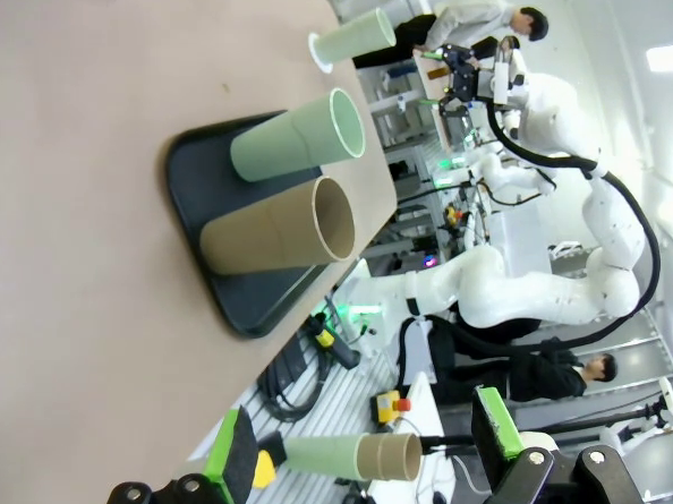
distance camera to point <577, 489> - 76 mm
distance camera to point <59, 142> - 289 mm
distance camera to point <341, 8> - 3457 mm
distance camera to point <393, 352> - 1196 mm
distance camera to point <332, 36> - 746 mm
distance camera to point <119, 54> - 348 mm
